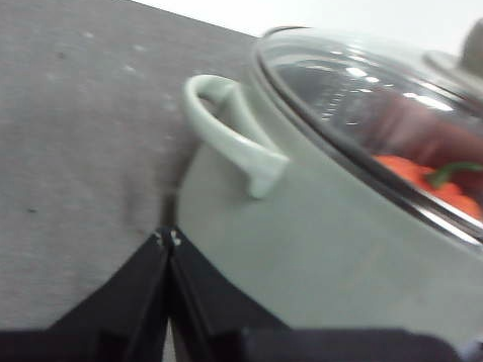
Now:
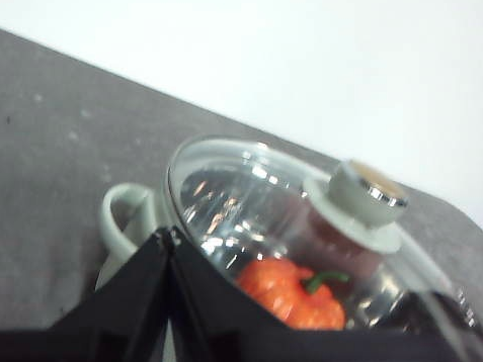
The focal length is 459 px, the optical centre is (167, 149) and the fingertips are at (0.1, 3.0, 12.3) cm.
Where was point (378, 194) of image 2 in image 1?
out of view
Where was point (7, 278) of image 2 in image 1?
[80, 202]
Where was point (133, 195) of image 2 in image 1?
[217, 86]
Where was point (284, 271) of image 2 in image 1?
[402, 167]
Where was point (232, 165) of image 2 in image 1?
[321, 64]
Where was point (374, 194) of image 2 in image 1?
out of view
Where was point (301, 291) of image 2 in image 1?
[427, 186]
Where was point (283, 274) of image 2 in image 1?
[402, 169]
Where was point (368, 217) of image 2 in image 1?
out of view
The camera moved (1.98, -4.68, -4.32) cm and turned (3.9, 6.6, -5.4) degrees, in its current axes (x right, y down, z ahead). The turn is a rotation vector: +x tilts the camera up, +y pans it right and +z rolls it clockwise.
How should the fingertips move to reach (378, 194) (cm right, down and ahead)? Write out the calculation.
Same point in image 1: out of view, so can't triangulate
Depth ≈ 27.3 cm
Right of the camera ≈ 12.4 cm
Down from the camera ≈ 2.6 cm
Offset = (right, down, depth) - fingertips = (12.4, 2.6, 27.3) - (0.1, 3.0, 12.3) = (12.3, -0.4, 15.0) cm
Between the fingers? no
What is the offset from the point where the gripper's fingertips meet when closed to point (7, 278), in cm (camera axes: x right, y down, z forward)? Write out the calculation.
Same point in image 1: (80, 202)
Lens distortion: small
Without the rotation = (80, 202) rotated by (-3.9, -6.6, 5.4) degrees = (16, 225)
Parallax in y = 225 - 278 = -53 px
Pixels from centre = 225 - 149 = 76 px
Depth = (focal length × move down - pixels from centre × move ahead) / parallax = (459 × (-4.68) - 76 × (-4.32)) / (-53) = (-2148.12 - (-328.32)) / (-53) = -1819.8 / (-53) = 34.3 cm
Right of the camera = (x - centre x) × depth / focal length = (7 - 167) × 34.3 / 459 = -12.0 cm
Down from the camera = (y - centre y) × depth / focal length = (278 - 149) × 34.3 / 459 = 9.6 cm
Offset = (right, down, depth) - fingertips = (-12.0, 9.6, 34.3) - (0.1, 3.0, 12.3) = (-12.1, 6.6, 22.0) cm
Between the fingers? no
